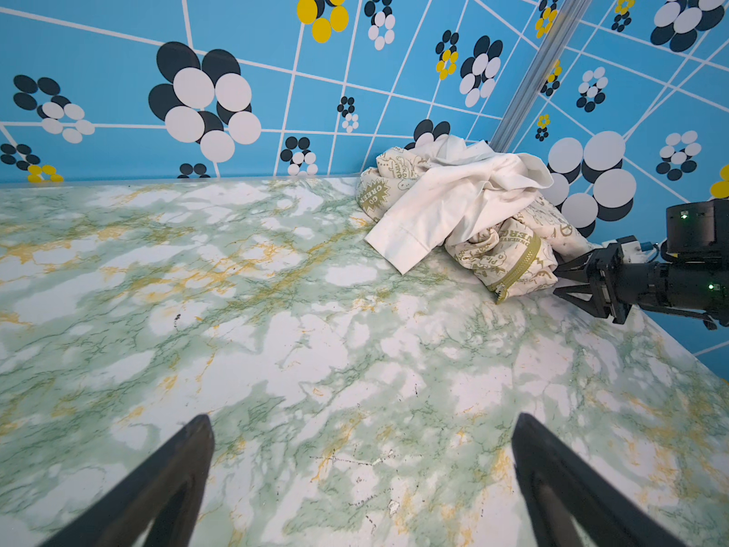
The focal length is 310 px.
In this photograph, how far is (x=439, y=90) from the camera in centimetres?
66.6

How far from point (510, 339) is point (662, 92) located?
55.7 cm

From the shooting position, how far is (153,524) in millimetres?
80

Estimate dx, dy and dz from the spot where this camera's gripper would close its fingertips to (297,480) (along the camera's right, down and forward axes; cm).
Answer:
(-5.8, 12.8, 18.8)

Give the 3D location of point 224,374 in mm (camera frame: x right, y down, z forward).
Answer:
(-148, 98, 327)

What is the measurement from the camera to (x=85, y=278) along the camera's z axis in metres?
0.349

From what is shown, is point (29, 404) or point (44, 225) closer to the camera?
point (29, 404)

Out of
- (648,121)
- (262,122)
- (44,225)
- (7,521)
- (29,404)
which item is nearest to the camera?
(7,521)

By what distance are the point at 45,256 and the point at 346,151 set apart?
515 mm

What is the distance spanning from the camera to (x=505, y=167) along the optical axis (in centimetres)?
51.6

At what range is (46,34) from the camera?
348 millimetres

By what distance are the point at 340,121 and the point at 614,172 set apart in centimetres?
60.4

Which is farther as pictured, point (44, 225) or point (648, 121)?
point (648, 121)

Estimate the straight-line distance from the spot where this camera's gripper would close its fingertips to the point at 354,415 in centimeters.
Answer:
25.8

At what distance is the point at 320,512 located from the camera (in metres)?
0.275

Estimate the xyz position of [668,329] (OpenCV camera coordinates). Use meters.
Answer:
(0.617, 0.105, 0.641)

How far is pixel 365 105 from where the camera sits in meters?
0.608

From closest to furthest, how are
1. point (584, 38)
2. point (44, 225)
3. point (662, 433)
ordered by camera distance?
point (44, 225), point (662, 433), point (584, 38)

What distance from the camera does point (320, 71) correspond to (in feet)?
1.718

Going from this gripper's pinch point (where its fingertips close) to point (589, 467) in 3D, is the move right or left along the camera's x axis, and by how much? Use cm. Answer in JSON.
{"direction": "right", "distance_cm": 5.4}

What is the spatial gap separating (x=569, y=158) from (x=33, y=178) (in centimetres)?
104.1

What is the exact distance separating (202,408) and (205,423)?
24.5 cm

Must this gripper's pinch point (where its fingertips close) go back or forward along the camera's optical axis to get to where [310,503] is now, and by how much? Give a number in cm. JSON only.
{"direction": "forward", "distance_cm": 18.0}

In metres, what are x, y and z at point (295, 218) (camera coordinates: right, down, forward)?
(-0.120, -0.092, 0.523)

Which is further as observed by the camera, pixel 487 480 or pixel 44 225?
pixel 44 225

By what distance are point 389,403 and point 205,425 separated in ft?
0.938

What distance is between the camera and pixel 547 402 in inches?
16.30
